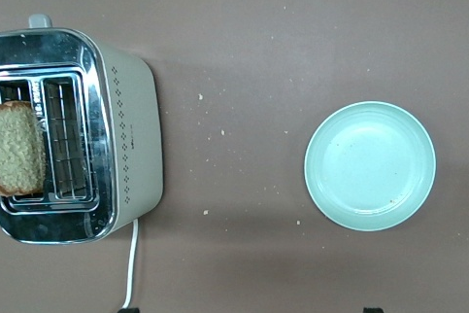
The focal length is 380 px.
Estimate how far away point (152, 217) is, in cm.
62.0
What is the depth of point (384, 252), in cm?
61.0
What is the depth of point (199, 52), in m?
0.58
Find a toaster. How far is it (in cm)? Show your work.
Pixel: (89, 90)
Edges: (54, 27), (87, 242)
Size in pixels = √((87 - 54)² + (242 - 27)²) = 218 px
Real size ≈ 24.4 cm
Depth = focal length · real size / size in pixels = 380 · 24.4 / 218 = 42.5 cm
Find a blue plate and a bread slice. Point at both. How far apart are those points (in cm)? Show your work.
Blue plate: pixel (369, 163), depth ≈ 58.6 cm
Bread slice: pixel (7, 137), depth ≈ 40.8 cm
Offset across the image ≈ 44.0 cm
Depth offset = 58.6 - 40.8 = 17.8 cm
Total distance = √(offset across the image² + depth offset²) = √(44.0² + 17.8²) = 47.5 cm
